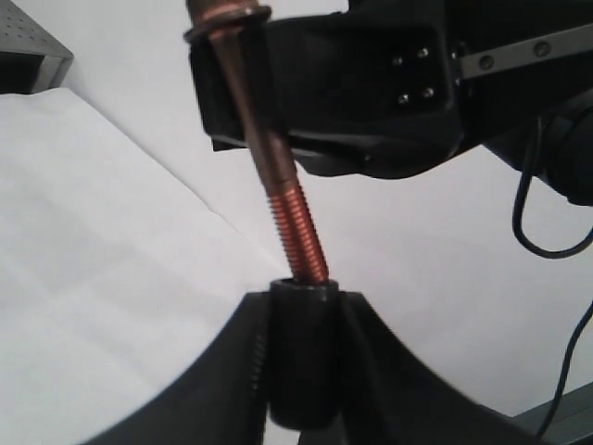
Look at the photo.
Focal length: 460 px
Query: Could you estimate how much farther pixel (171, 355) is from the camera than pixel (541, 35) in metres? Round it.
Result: 0.37 m.
